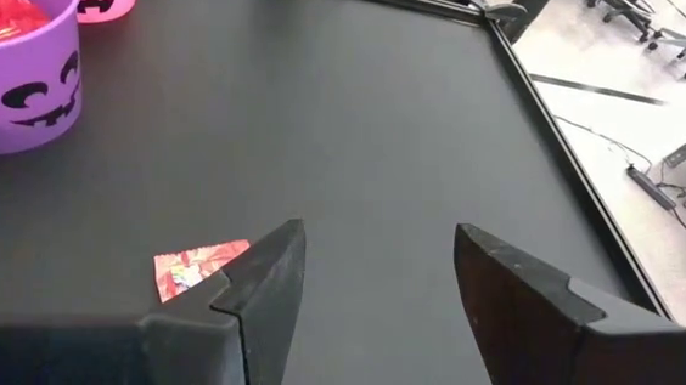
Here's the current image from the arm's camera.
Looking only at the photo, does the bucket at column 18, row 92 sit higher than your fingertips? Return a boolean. True.
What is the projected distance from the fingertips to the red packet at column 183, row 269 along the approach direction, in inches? Approx. 6.1 inches.
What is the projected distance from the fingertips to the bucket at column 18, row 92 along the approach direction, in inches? Approx. 6.8 inches.
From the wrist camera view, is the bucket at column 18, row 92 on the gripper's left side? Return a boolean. True
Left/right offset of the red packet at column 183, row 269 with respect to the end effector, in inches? Best guess: 5.4 inches to the left.
